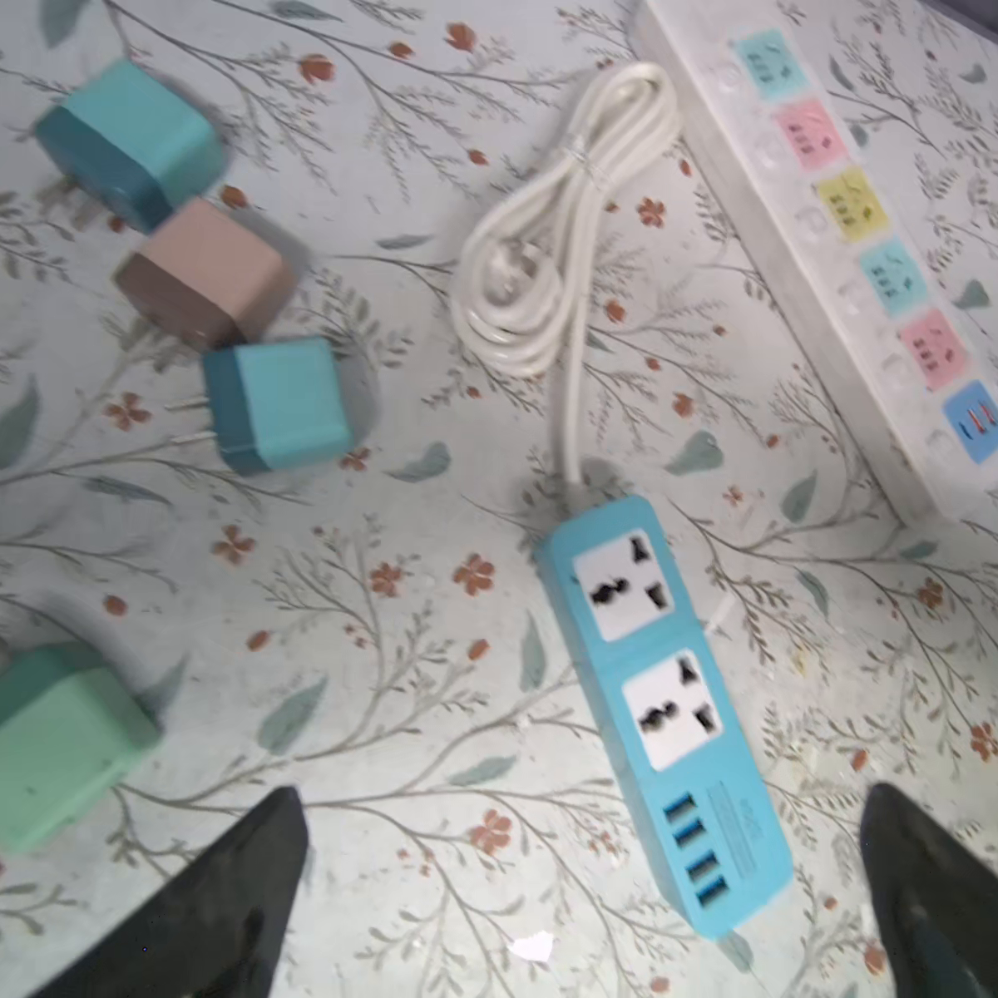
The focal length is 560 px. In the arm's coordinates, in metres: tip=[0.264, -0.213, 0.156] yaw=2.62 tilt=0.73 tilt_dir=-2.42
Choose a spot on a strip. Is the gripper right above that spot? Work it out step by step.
Strip: pixel (654, 691)
Going straight down, the gripper lands at: (478, 713)
Offset right in the picture ≈ 0.065 m
Offset up in the picture ≈ 0.007 m
Picture right, in the arm's axes = (cos(yaw), sin(yaw)) = (cos(2.62), sin(2.62)) = (-0.867, 0.498)
Picture up, in the arm's axes = (-sin(yaw), cos(yaw)) = (-0.498, -0.867)
Move = offset right · picture right + offset up · picture up = 0.065 · (-0.867, 0.498) + 0.007 · (-0.498, -0.867) = (-0.060, 0.026) m
Target = tip + move = (0.264, -0.213) + (-0.060, 0.026) = (0.204, -0.187) m
Distance to move = √((-0.060)² + 0.026²) = 0.065 m
Lined up (within 0.02 m)? 0.065 ≥ 0.02, so no
